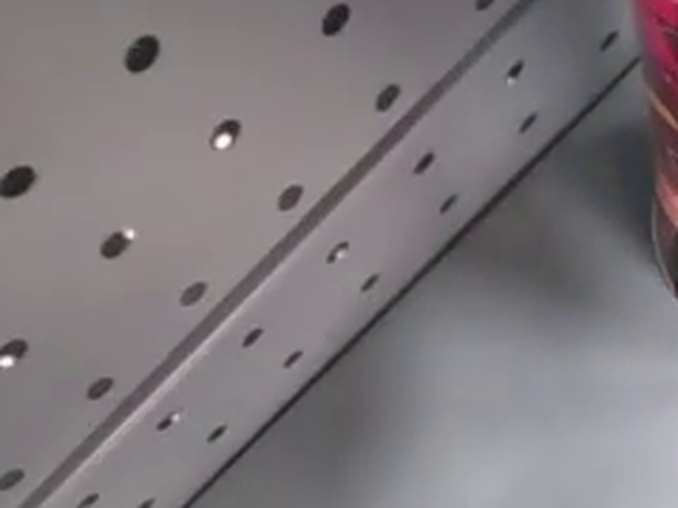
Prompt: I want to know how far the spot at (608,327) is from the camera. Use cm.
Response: roughly 20.8 cm

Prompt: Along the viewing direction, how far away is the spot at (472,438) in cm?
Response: roughly 20.8 cm

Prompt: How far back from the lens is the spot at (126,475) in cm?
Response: roughly 19.2 cm

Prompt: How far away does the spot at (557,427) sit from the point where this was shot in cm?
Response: roughly 20.4 cm

